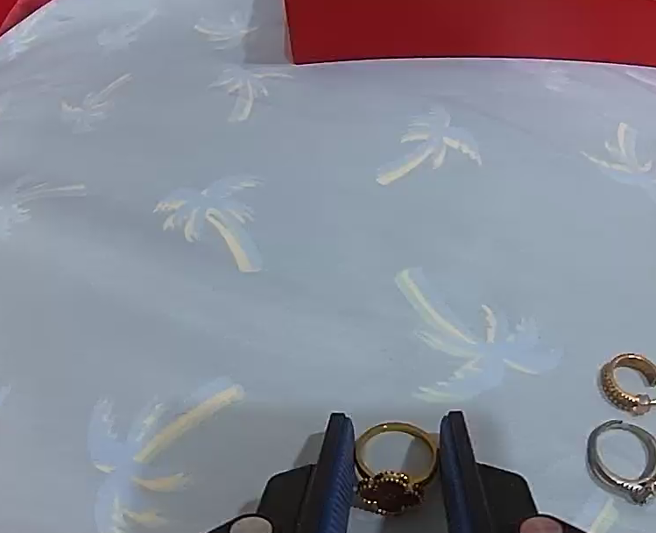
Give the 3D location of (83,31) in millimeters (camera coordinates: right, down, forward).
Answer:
(-177, -166, 330)

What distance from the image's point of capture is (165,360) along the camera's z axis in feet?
0.49

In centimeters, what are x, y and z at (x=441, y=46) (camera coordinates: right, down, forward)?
(5.7, -11.5, 26.0)

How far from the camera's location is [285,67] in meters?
0.27

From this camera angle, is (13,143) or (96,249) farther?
(13,143)

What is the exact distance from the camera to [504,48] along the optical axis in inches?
10.22

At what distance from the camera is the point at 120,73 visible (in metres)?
0.28

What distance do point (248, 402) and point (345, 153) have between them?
0.11 metres

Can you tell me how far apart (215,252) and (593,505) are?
13.7cm

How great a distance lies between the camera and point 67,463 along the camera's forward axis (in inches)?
5.07

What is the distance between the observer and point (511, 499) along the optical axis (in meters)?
0.08

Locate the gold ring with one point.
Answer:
(395, 465)

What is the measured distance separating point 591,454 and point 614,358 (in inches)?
1.25

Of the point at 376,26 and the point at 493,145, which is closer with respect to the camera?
the point at 493,145

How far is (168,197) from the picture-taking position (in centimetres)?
19.9

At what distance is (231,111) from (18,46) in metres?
0.24

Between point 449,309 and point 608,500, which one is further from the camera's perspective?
point 449,309

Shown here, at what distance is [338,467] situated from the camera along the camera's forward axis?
0.10 metres
